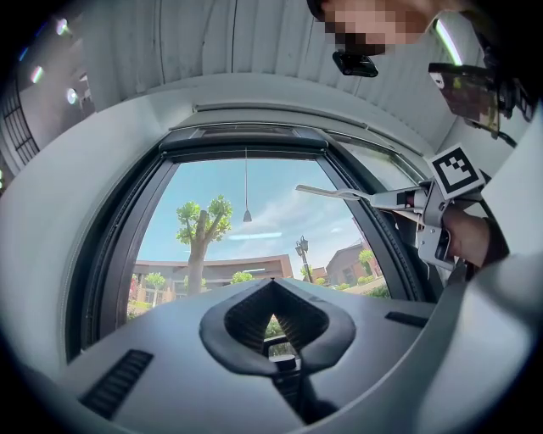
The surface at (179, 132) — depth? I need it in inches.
around 21.4 inches
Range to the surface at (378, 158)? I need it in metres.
around 1.382 metres
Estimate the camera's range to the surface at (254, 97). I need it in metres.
around 0.873 metres
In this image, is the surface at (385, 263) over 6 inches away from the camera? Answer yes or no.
yes
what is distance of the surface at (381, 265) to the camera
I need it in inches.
around 11.9 inches
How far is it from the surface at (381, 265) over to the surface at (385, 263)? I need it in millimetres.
around 18 millimetres
